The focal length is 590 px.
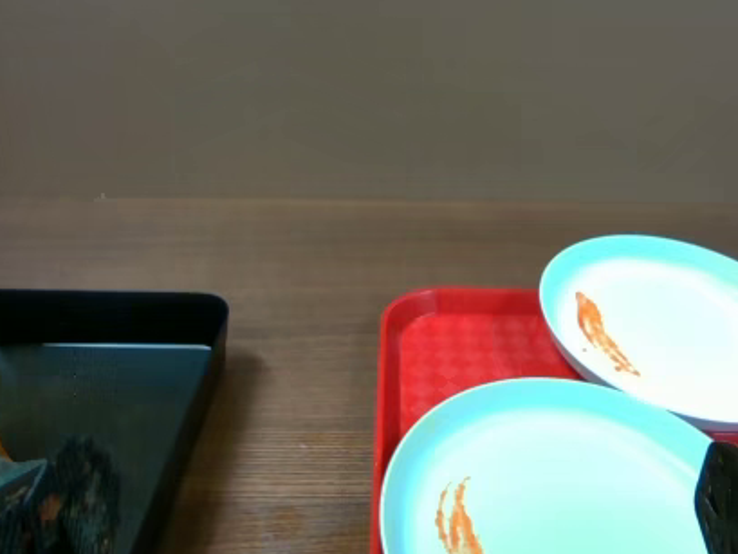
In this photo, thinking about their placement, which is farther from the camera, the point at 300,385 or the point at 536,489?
the point at 300,385

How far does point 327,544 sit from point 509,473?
10.0cm

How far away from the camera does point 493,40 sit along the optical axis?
53.6 centimetres

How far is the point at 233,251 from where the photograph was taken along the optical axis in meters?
0.52

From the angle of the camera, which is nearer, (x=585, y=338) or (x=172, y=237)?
(x=585, y=338)

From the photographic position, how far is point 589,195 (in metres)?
0.62

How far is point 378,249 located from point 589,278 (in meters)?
0.18

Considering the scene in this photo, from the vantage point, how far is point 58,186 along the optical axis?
0.62 m

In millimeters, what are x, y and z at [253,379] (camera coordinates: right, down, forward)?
(-72, 64, 374)

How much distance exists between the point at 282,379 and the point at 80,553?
28.5 centimetres

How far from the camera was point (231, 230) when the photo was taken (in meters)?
0.56

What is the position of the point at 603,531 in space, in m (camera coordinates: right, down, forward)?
(0.113, 0.122, 0.275)

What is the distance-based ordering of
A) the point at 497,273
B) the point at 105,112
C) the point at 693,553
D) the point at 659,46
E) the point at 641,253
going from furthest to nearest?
the point at 105,112
the point at 659,46
the point at 497,273
the point at 641,253
the point at 693,553

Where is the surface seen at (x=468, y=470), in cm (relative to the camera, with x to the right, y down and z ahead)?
(5.3, 10.2, 30.8)

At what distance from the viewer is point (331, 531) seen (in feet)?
0.92

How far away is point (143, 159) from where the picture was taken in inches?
23.79

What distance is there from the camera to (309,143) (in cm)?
59.2

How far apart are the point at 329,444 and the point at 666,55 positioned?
483mm

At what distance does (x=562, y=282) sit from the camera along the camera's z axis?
41.7cm

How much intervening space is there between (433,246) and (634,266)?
171 millimetres

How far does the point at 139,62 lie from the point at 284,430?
0.40m

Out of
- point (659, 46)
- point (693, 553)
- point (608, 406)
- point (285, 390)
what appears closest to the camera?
point (693, 553)
